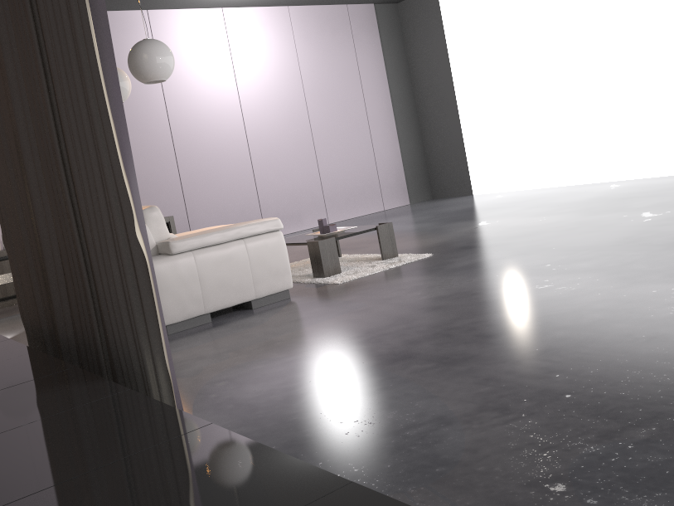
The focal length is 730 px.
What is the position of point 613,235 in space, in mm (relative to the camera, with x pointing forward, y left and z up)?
(4853, -1838, 119)

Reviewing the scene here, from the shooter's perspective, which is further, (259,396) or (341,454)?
(259,396)

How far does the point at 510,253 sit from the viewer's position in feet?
16.1

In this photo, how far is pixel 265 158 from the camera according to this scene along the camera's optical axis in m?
9.48

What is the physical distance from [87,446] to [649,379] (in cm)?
159

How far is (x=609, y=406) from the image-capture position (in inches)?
81.8

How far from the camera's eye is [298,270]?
5.89m

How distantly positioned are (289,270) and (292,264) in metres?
1.63

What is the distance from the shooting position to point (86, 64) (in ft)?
7.33

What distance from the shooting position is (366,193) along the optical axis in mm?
10426

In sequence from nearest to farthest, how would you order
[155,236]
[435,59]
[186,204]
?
1. [155,236]
2. [186,204]
3. [435,59]

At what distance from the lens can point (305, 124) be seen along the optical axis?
9838 mm

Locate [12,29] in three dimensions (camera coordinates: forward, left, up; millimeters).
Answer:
(2912, 1303, 898)

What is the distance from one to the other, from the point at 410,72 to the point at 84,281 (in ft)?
29.2

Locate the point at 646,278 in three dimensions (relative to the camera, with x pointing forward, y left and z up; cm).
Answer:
(349, -147, -12)

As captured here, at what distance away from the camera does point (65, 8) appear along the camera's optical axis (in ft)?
7.58

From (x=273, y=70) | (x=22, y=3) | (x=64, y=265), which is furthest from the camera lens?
(x=273, y=70)

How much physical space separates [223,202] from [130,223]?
7.01 m

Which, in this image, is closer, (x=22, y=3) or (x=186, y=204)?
(x=22, y=3)

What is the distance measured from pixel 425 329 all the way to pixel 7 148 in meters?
2.06

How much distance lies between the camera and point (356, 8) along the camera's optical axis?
33.9 feet

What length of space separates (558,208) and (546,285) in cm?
339

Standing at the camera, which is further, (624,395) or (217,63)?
(217,63)
